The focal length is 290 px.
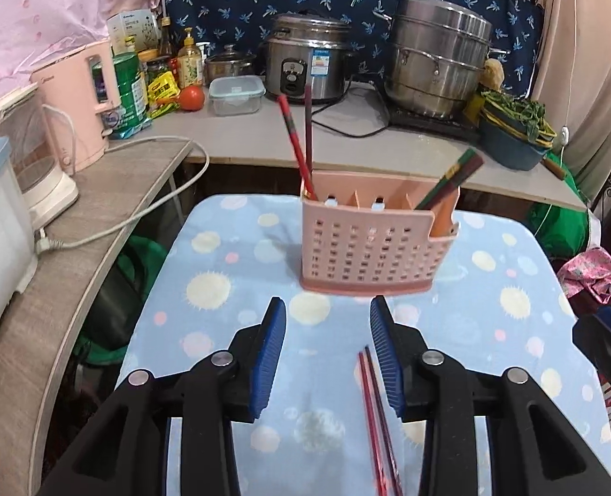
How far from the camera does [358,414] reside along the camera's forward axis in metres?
0.266

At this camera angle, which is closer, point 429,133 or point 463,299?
point 463,299

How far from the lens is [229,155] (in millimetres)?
538

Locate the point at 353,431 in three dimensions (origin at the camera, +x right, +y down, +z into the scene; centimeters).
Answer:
(4.6, 19.1, 25.2)

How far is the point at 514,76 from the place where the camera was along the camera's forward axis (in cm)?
69.4

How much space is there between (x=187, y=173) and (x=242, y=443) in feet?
2.025

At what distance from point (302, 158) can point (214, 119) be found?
493 millimetres

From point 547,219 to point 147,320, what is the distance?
3.592ft

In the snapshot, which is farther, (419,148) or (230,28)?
(230,28)

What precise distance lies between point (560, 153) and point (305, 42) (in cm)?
115.0

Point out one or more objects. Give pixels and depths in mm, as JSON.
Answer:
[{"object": "steel steamer pot", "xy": [439, 59], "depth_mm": 518}, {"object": "blue planet-print cloth", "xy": [232, 261], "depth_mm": 407}, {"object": "rice cooker", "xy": [306, 59], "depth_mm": 632}, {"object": "pink utensil holder", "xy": [368, 247], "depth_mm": 314}, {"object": "grey counter", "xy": [373, 143], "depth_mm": 605}]

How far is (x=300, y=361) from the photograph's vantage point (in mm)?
309

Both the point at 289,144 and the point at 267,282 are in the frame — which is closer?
the point at 267,282

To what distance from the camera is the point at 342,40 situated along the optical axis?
2.084 ft

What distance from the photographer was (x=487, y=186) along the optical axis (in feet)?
1.755

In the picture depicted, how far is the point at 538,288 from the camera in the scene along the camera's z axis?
37.0cm

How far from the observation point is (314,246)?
32.2cm

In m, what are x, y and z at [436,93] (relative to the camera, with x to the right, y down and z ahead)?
(0.323, -0.383, 0.591)
